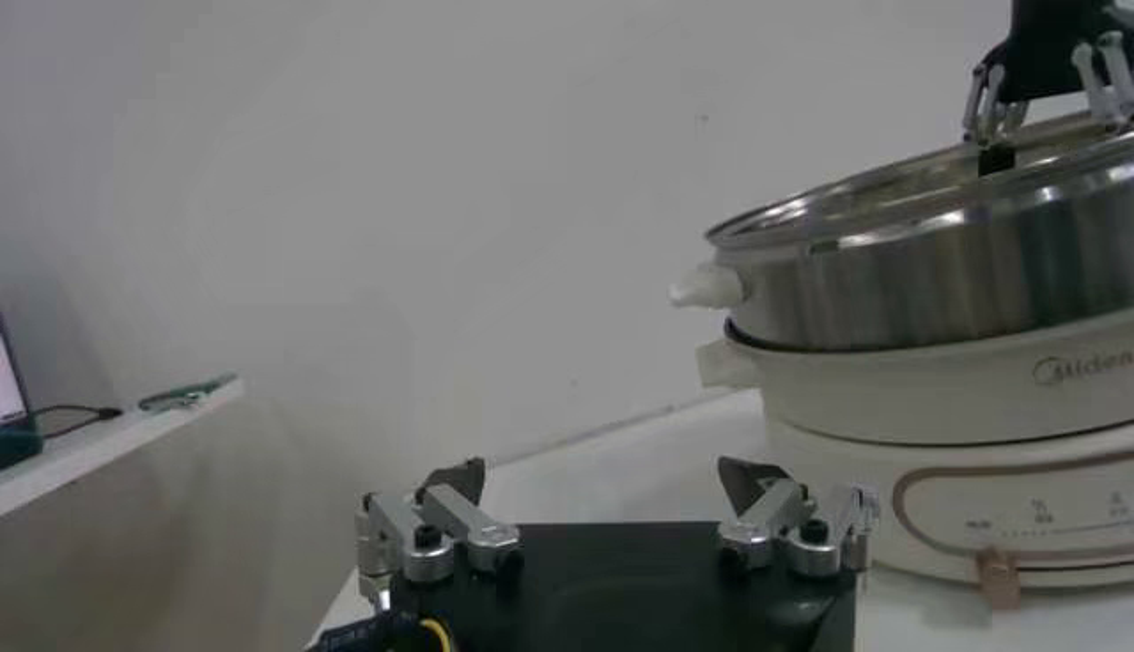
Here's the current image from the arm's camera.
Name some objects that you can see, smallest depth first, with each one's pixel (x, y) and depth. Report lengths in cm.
- stainless steel steamer pot: [927, 250]; 27.4 cm
- white electric cooker: [948, 333]; 27.8 cm
- laptop: [18, 438]; 48.7 cm

